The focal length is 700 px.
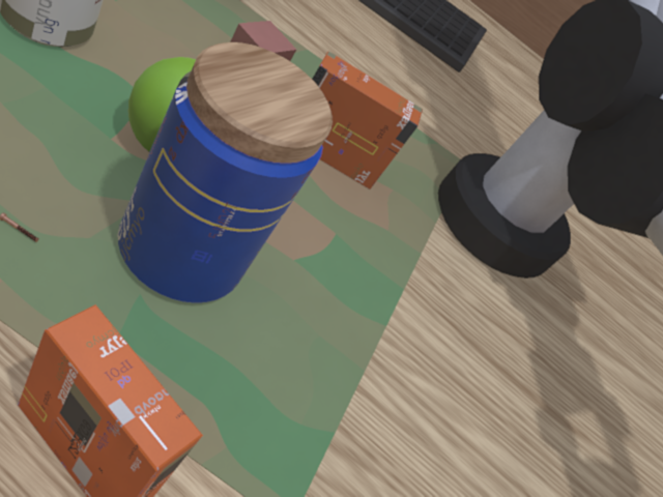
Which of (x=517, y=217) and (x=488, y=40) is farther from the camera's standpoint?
(x=488, y=40)

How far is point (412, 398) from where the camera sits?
46.6cm

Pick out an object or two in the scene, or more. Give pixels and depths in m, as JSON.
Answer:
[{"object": "box", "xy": [363, 121], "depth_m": 0.548}, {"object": "jar", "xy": [222, 171], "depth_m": 0.342}]

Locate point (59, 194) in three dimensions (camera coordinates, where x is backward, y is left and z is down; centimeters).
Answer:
(-42.9, 17.0, -3.4)

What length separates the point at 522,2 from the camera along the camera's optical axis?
0.945 meters

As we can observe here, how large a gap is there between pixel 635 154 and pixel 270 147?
27.4cm

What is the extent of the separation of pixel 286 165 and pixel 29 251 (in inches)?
6.41

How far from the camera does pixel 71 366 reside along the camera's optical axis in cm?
28.8

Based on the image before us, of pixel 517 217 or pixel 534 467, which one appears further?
pixel 517 217

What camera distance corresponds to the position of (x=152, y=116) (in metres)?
0.447

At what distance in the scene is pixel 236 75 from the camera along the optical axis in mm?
351

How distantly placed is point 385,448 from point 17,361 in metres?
0.219

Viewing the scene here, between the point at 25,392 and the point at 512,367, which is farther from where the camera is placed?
the point at 512,367

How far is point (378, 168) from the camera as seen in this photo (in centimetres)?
57.1

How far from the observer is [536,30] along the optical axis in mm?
954

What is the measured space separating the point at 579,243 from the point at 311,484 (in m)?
0.423

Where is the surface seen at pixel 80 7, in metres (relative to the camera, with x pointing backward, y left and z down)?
(-0.490, 0.179, -0.172)

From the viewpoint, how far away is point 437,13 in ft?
2.789
